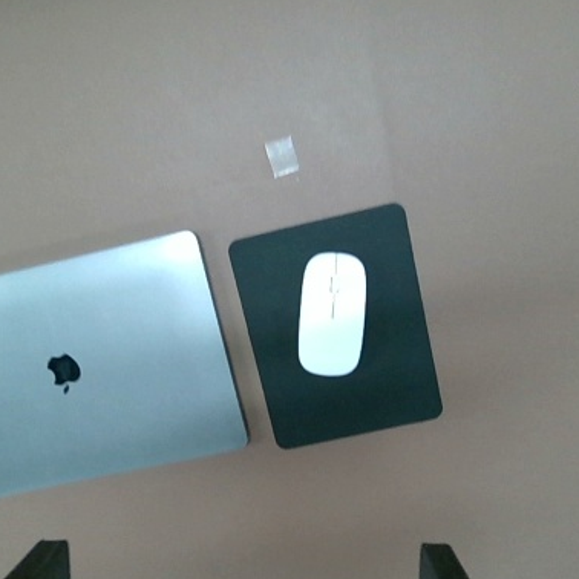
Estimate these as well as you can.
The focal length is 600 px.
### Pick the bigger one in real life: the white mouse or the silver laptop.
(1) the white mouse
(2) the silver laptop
2

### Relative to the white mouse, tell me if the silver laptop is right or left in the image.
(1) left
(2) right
1

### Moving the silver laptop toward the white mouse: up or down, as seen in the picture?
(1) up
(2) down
1

